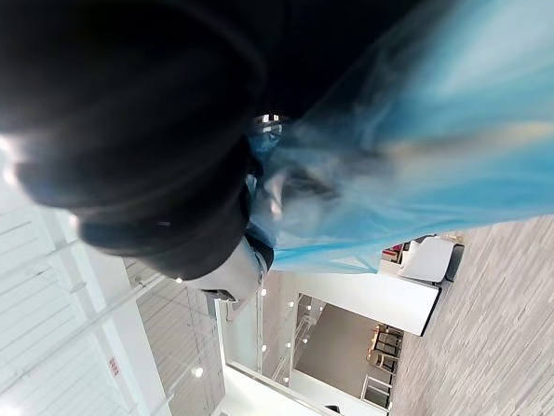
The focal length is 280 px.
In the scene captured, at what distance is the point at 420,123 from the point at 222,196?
5.7 centimetres

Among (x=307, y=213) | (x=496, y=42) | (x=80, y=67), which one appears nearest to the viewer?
(x=80, y=67)

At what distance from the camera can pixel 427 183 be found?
0.092m

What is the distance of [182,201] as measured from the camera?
6.6 cm

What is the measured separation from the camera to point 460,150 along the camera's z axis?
82mm

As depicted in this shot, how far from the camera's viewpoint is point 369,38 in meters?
0.065

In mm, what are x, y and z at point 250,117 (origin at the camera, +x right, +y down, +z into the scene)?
(-6, -21, 66)

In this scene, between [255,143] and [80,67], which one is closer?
[80,67]

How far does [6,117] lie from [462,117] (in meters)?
0.098

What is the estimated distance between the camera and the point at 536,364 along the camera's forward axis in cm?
136.7

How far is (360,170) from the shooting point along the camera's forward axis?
83mm

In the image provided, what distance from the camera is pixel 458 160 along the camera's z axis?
8.4 centimetres

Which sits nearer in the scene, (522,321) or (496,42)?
(496,42)

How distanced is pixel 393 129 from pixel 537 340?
2032mm

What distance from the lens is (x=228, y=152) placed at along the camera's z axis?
0.066 meters

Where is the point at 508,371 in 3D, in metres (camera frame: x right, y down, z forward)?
(1.369, 0.966, 1.600)

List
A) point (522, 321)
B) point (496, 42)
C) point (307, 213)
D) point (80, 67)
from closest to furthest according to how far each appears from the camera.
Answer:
point (80, 67) < point (496, 42) < point (307, 213) < point (522, 321)

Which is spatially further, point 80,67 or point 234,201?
point 234,201

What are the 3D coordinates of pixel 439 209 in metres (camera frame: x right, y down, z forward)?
(0.077, 0.001, 0.133)

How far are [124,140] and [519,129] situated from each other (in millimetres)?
96

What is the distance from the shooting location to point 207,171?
2.52 inches

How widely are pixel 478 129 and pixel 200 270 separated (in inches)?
3.48

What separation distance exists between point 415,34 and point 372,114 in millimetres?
19
